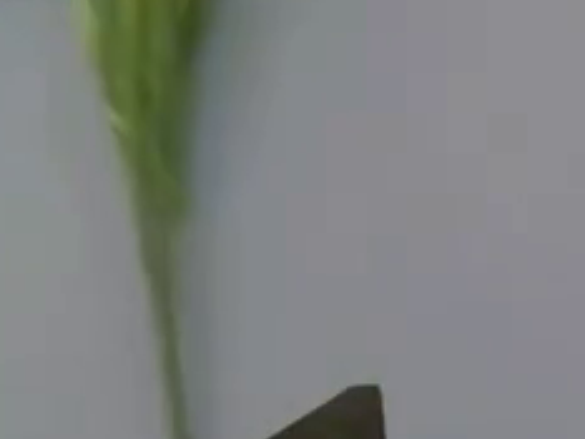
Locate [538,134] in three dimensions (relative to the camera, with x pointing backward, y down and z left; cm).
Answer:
(-27.4, -3.0, -8.5)

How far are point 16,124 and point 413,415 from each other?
187mm

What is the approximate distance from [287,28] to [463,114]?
0.08 m

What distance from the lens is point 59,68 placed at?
341mm

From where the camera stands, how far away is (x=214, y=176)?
1.009 ft

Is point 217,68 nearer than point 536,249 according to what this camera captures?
No

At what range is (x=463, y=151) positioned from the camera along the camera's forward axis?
28.1 cm

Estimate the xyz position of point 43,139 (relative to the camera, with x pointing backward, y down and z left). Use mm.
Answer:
(-334, -29, 88)

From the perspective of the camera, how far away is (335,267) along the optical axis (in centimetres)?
28.3

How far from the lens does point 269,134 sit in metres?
0.31

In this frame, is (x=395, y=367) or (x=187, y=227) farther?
(x=187, y=227)

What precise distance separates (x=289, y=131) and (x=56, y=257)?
94mm

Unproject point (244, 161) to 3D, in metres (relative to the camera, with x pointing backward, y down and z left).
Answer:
(-0.306, -0.020, 0.015)

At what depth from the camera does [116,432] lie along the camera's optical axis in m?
0.29

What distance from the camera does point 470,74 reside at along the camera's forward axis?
0.29m

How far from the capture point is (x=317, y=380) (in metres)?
0.27

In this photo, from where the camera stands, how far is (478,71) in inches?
11.34

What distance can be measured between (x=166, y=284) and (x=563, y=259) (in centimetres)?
13.8

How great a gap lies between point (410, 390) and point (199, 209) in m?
0.10

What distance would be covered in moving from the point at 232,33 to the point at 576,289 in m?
0.16
